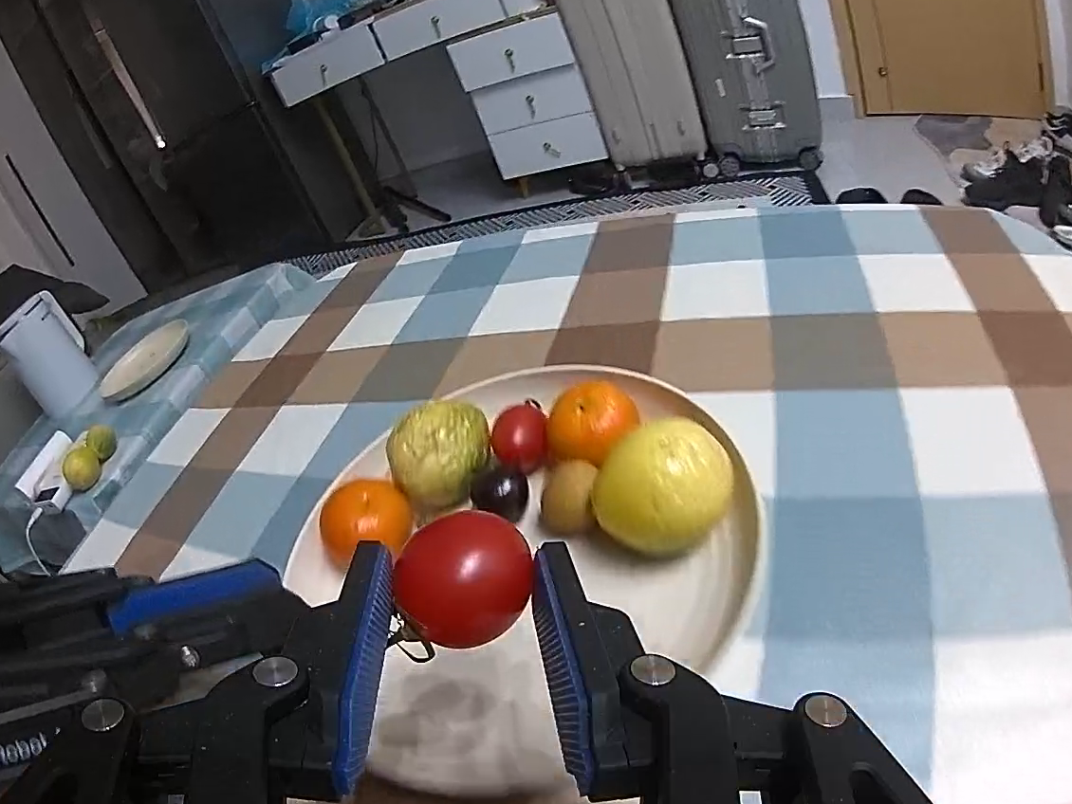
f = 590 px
Compare the true physical dimensions of the red tomato located at (461, 583) and the wrinkled yellow fruit located at (661, 489). Which is smaller? red tomato
Along the camera's depth axis, is the wrinkled yellow fruit located at (661, 489) farther or closer than the red tomato located at (461, 583)? farther
Judging by the image, which way, down or up, should the wrinkled yellow fruit located at (661, 489) go to reach the cream plate located at (160, 348)? up
With respect to the camera, is the cream plate located at (160, 348) moved farther or closer when it's brought to the wrinkled yellow fruit located at (661, 489)? closer
In this photo, which way must the red tomato located at (461, 583) travel vertically to reach the cream plate located at (160, 348): up or down? up
Is the wrinkled yellow fruit located at (661, 489) sitting left or right of the cream plate located at (160, 348) in the photo? right
To get to the red tomato located at (461, 583), must the cream plate located at (160, 348) move right or left in the picture? right
